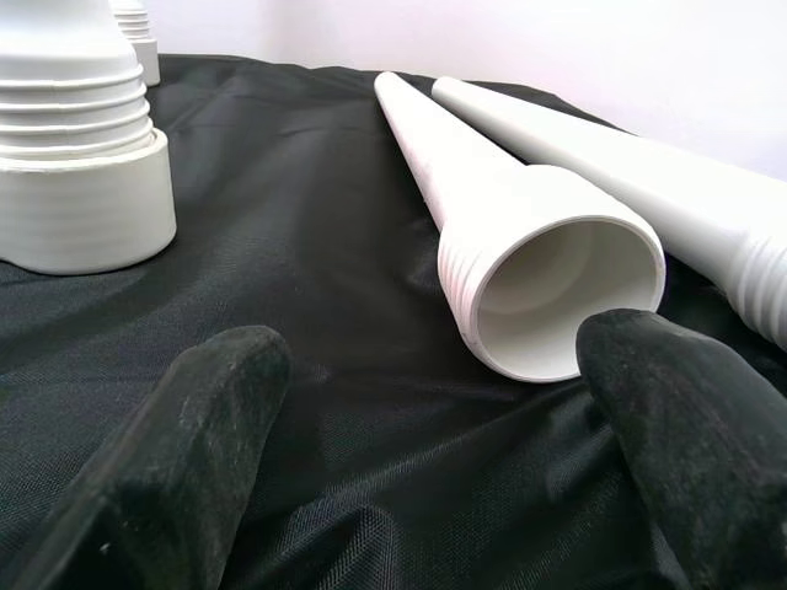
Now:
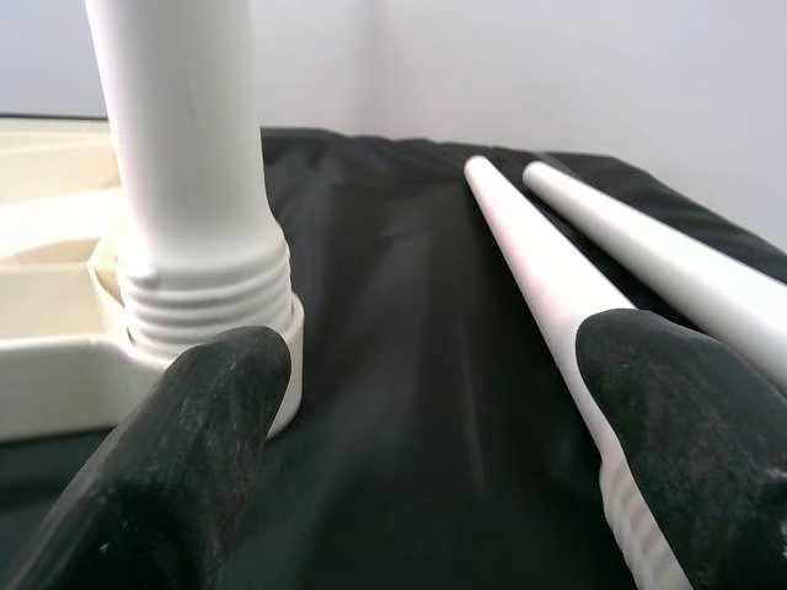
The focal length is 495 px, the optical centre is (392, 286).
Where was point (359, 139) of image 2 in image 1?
[276, 65]
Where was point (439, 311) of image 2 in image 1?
[326, 180]
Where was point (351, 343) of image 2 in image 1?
[232, 201]
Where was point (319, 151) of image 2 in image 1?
[228, 72]
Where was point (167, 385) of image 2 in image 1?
on the gripper
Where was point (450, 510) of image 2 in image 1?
[304, 305]
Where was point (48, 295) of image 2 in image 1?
out of view
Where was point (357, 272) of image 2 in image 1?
[249, 154]
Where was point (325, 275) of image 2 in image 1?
[216, 157]
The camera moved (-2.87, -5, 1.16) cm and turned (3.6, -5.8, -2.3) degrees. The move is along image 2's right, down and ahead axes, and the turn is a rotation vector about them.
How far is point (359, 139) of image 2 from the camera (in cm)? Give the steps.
Same point in image 1: (276, 65)
Lens distortion: small
Corrected for the turn = (276, 65) rotated by (-3.6, 5.8, 2.3) degrees = (338, 101)
Shift in y = 101 - 139 = -38 px
Pixels from centre = 101 - 286 = -185 px
Depth = (focal length * move down - pixels from centre * move ahead) / shift = (495 * (-5) - (-185) * 1.16) / (-38) = (-2475 - (-214.6)) / (-38) = -2260.4 / (-38) = 59.5 cm
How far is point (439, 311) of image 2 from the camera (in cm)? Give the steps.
Same point in image 1: (326, 180)
Lens distortion: small
Corrected for the turn = (326, 180) rotated by (-3.6, 5.8, 2.3) degrees = (381, 211)
Shift in y = 211 - 311 = -100 px
Pixels from centre = 211 - 286 = -75 px
Depth = (focal length * move down - pixels from centre * move ahead) / shift = (495 * (-5) - (-75) * 1.16) / (-100) = (-2475 - (-87)) / (-100) = -2388 / (-100) = 23.9 cm
